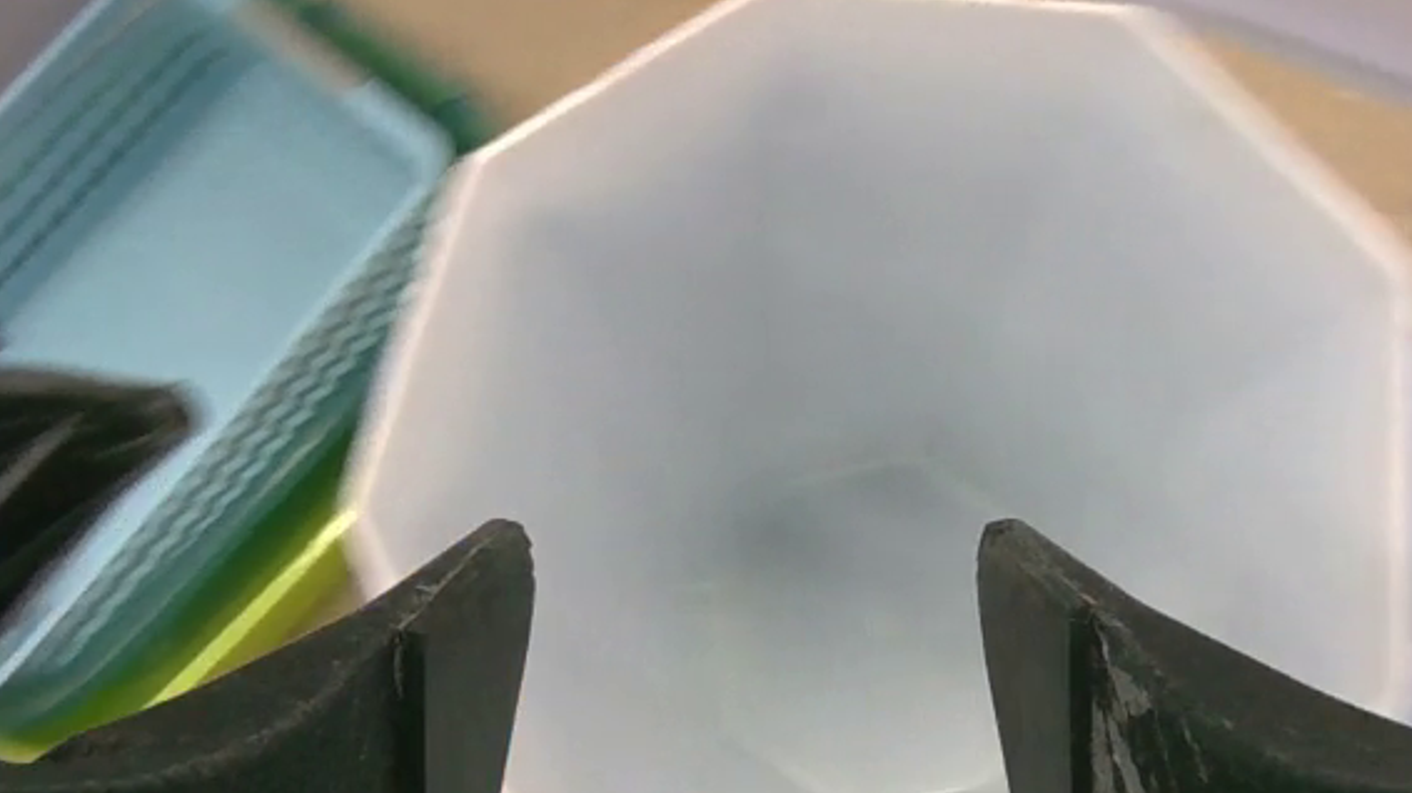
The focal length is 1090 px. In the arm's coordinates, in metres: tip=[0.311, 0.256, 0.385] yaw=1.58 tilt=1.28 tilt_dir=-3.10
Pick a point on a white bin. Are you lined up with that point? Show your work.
White bin: pixel (889, 290)
Spot straight below the gripper: (838, 764)
Error right in the image ≈ 0.026 m
Error up in the image ≈ 0.143 m
Image right, in the arm's axes = (cos(yaw), sin(yaw)) = (cos(1.58), sin(1.58)) = (-0.009, 1.000)
Image up, in the arm's axes = (-sin(yaw), cos(yaw)) = (-1.000, -0.009)
Move = error right * image right + error up * image up = 0.026 * (-0.009, 1.000) + 0.143 * (-1.000, -0.009) = (-0.143, 0.025) m
Target = tip + move = (0.311, 0.256) + (-0.143, 0.025) = (0.168, 0.281) m
Distance to move = sqrt((-0.143)^2 + 0.025^2) = 0.145 m
Lined up (within 0.02 m)? 0.145 >= 0.02, so no
